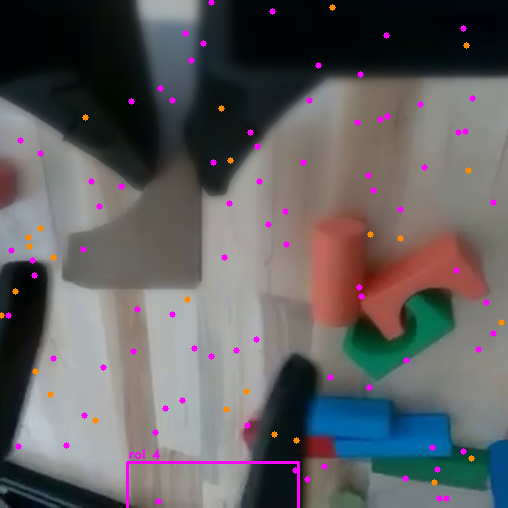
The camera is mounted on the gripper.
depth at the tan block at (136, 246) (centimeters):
10.5
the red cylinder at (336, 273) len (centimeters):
6.6
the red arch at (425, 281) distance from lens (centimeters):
24.6
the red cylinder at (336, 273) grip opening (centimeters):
3.1
